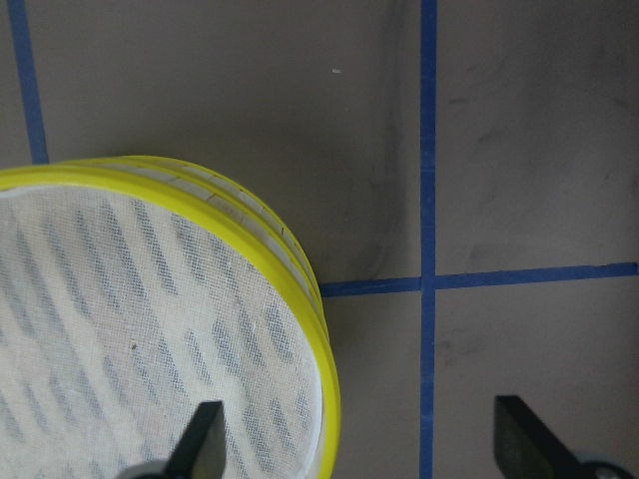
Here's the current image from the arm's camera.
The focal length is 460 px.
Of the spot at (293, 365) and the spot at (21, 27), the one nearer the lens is the spot at (293, 365).
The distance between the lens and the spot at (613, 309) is 33.3 cm.
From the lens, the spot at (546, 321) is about 33.1 cm away.
